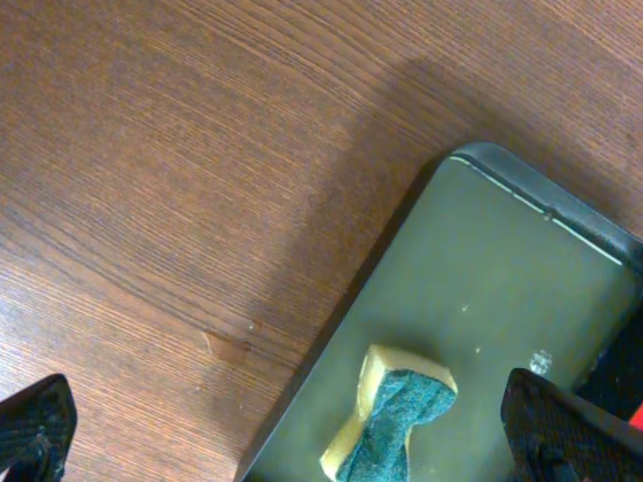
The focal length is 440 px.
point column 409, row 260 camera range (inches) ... 10.8
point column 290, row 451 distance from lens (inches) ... 11.3
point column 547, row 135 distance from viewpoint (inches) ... 10.9
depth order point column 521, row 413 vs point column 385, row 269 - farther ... point column 385, row 269
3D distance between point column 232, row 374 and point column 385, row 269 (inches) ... 4.6
